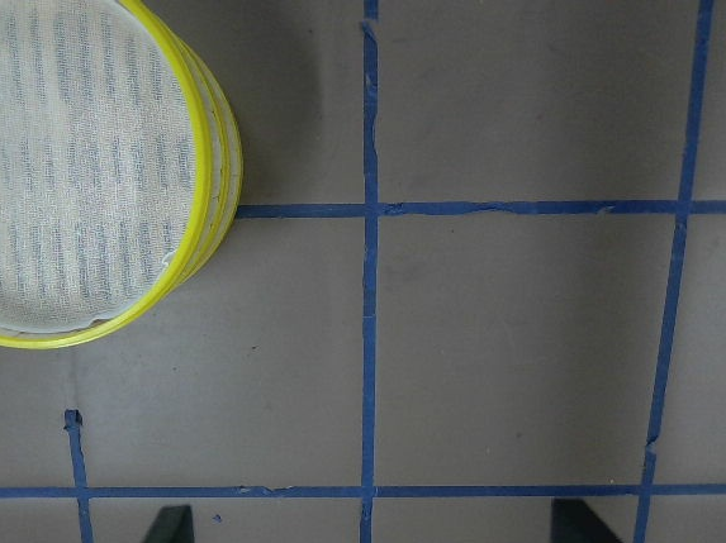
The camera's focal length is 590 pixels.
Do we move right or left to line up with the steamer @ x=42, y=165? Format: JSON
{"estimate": "left"}
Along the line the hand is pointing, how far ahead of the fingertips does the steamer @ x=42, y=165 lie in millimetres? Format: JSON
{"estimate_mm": 213}
